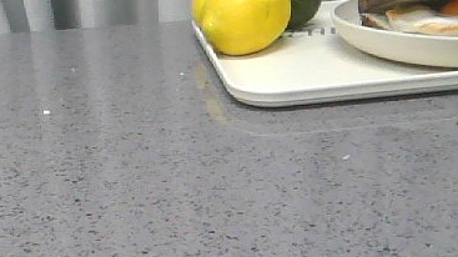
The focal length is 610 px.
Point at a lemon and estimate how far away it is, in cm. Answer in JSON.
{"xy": [246, 11], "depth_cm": 49.1}
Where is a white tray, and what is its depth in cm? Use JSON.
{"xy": [310, 66], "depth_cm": 48.4}
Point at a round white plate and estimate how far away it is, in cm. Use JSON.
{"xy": [421, 49], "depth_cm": 43.6}
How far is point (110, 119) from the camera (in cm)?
41.7
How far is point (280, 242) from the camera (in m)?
0.262
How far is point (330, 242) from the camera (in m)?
0.259
